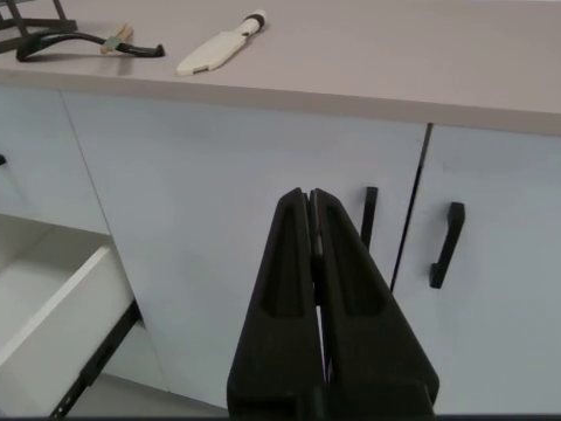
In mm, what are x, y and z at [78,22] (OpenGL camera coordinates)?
(-323, 300, -603)

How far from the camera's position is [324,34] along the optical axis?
0.515 m

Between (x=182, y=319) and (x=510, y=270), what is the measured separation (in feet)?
1.580

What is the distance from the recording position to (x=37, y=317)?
0.476 m

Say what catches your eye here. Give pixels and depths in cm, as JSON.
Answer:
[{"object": "knife", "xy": [221, 43], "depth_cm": 43.4}, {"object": "white cabinet doors", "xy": [518, 234], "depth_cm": 37.5}]

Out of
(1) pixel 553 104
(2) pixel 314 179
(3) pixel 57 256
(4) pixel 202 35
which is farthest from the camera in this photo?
(3) pixel 57 256

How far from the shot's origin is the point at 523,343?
18.20 inches

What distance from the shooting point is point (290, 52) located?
447 millimetres

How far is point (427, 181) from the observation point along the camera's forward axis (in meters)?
0.366

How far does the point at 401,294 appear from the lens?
46.4cm

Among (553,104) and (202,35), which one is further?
(202,35)

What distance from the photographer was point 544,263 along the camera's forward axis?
0.388 m

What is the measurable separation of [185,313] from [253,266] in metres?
0.190

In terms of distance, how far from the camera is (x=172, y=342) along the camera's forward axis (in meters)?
0.685

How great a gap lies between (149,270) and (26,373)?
0.193m

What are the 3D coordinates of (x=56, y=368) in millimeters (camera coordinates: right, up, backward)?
(-301, -213, -505)

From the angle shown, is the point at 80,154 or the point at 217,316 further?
the point at 217,316

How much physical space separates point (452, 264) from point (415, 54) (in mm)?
244
